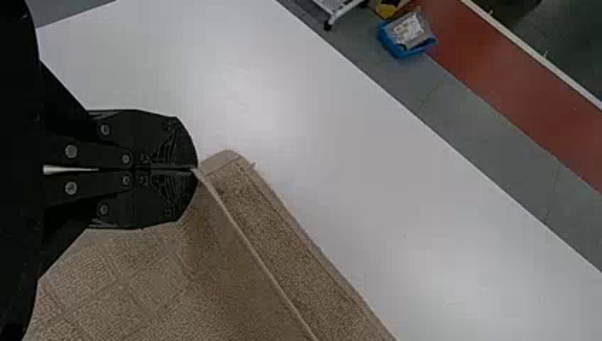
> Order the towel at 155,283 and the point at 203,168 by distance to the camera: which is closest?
the towel at 155,283
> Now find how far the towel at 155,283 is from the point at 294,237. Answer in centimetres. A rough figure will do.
11 cm
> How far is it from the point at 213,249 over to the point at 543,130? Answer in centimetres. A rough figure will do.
226 cm
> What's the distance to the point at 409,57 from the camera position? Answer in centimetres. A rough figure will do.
178 cm
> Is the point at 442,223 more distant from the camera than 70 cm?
no
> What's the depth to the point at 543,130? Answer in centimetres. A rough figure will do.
186 cm
